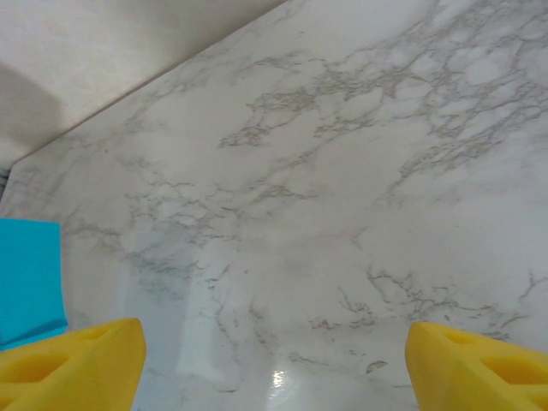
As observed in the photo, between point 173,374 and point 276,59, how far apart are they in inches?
13.05

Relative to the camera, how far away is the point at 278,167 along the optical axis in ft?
1.03

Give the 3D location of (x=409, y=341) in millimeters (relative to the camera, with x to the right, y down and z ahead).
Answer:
(38, 37, 92)

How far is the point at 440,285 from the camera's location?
21.2 cm

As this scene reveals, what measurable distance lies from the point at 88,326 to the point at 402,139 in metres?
0.38

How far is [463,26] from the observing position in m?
0.26

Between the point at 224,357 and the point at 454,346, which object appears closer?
the point at 454,346

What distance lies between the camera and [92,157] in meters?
0.52

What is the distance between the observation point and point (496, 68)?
9.44 inches

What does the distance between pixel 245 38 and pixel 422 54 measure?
222 millimetres

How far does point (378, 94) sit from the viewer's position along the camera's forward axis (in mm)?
284

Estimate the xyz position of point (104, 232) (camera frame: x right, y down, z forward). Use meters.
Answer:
(-0.215, 0.031, 0.427)

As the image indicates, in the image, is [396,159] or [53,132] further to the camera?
[53,132]

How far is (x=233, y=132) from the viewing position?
36.3cm

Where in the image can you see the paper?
[30,278]

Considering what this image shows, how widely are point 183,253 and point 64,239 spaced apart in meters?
0.25

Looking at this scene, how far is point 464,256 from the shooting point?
21.0 cm
